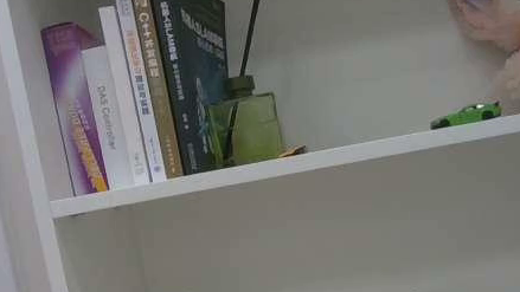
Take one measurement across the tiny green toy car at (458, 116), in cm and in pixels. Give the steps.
Physical size ≈ 7.8 cm
Endpoints: (433, 121), (500, 108)
Apparent size = sqrt((500 - 433)^2 + (121 - 108)^2) = 68 px
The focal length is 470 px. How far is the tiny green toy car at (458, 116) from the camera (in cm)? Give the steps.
Distance = focal length * physical size / apparent size = 470 * 7.8 / 68 = 53.9 cm
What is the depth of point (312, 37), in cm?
71.4
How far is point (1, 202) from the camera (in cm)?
74.2
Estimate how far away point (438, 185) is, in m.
0.72
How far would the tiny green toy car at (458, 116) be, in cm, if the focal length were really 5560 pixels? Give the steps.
Distance = focal length * physical size / apparent size = 5560 * 7.8 / 68 = 637.8 cm
